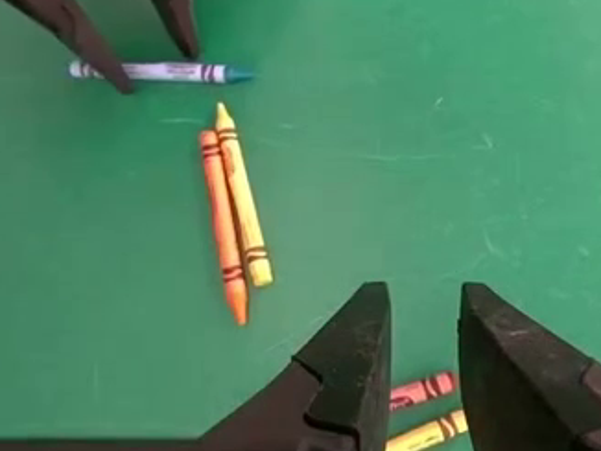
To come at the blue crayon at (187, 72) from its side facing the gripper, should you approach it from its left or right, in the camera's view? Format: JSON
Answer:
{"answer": "right"}
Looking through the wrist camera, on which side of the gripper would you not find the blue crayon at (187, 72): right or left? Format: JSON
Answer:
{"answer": "right"}
